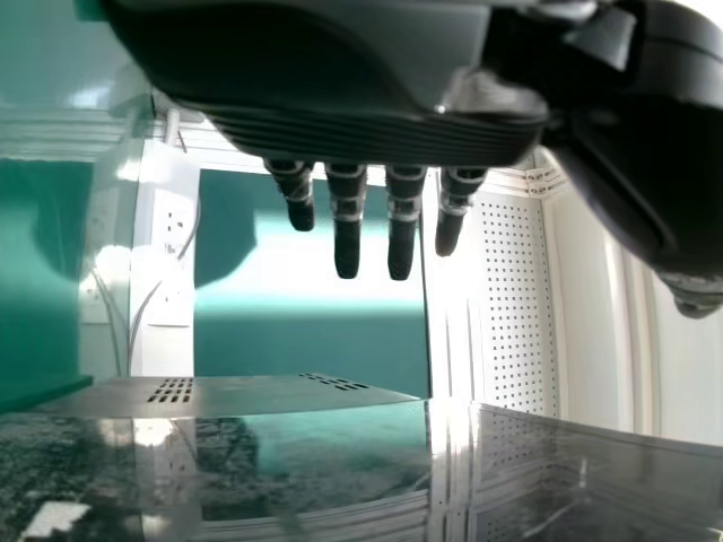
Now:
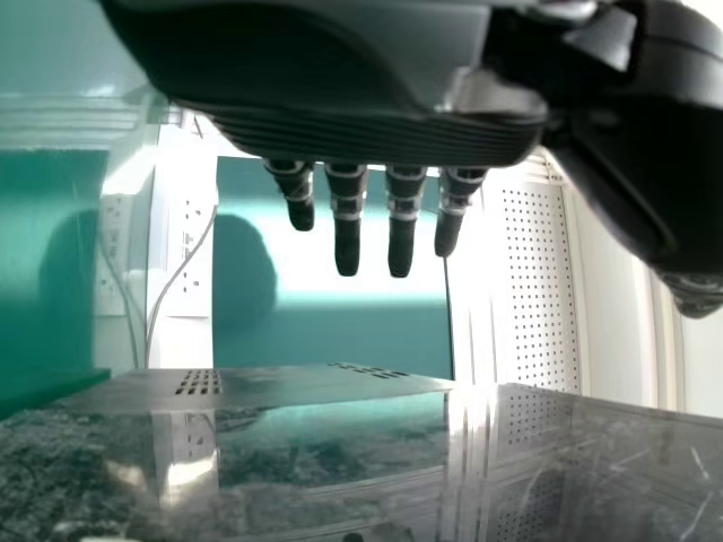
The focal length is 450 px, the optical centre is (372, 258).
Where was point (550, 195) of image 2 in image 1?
[530, 209]
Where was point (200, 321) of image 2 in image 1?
[181, 330]
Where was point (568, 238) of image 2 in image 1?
[547, 251]
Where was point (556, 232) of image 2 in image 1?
[535, 244]
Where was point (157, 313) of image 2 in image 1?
[139, 322]
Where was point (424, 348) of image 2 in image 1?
[402, 359]
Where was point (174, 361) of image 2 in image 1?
[156, 370]
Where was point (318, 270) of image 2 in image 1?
[302, 280]
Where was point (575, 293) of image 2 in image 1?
[554, 305]
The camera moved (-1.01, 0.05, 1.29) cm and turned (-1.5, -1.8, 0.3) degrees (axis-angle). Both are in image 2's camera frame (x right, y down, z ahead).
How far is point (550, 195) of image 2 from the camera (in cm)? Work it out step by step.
Same point in image 1: (530, 209)
Lens distortion: too large to triangulate
Estimated depth ~ 80.7 cm
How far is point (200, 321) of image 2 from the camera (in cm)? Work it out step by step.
Same point in image 1: (181, 330)
Lens distortion: too large to triangulate
Estimated depth ~ 47.8 cm
